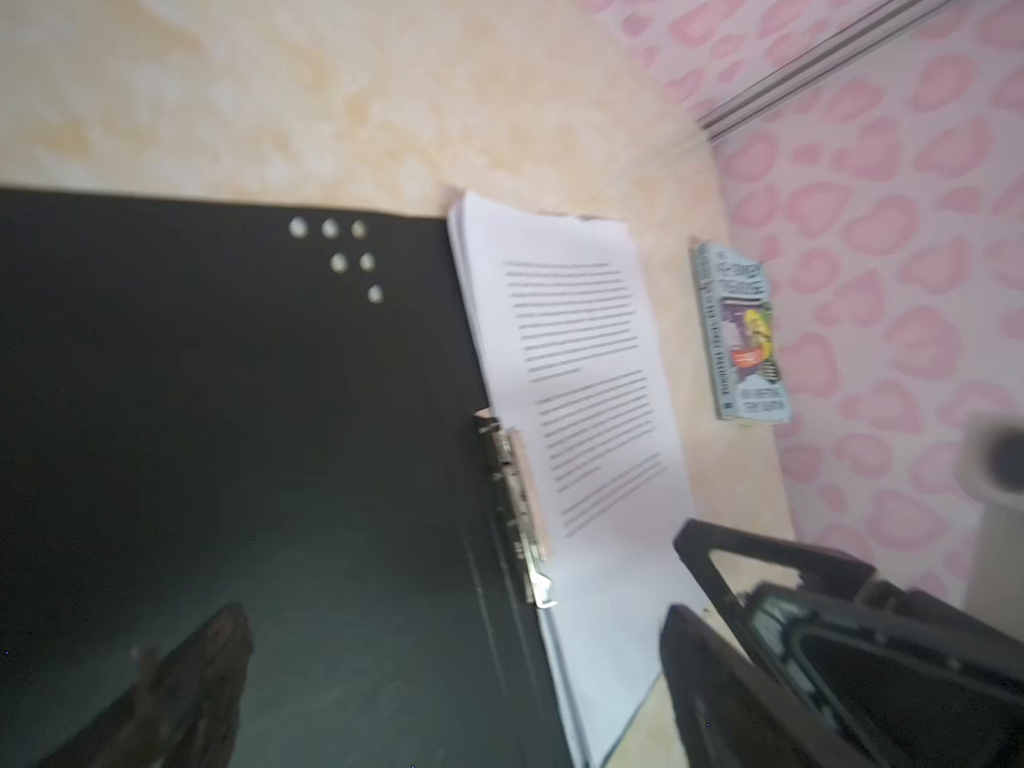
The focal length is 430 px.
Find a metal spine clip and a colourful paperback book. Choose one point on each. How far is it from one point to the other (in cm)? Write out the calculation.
Metal spine clip: pixel (520, 521), depth ≈ 23.6 cm
Colourful paperback book: pixel (733, 283), depth ≈ 51.4 cm
Offset across the image ≈ 35.1 cm
Depth offset = 51.4 - 23.6 = 27.8 cm
Total distance = √(offset across the image² + depth offset²) = √(35.1² + 27.8²) = 44.8 cm
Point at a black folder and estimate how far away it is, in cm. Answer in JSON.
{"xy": [157, 430], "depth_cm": 13.8}
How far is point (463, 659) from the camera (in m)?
0.196
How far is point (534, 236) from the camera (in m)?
0.297
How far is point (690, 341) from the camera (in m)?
0.458
